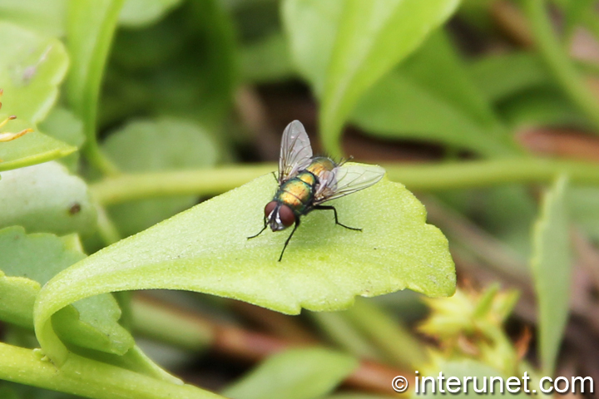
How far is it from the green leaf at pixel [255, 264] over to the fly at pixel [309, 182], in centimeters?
1.8 centimeters
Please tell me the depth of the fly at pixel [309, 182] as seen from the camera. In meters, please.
0.075 meters
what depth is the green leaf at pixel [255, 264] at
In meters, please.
0.058 meters
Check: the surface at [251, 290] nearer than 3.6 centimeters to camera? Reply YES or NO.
NO
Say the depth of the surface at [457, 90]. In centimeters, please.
10.6 centimeters
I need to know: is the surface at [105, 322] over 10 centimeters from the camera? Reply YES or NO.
NO
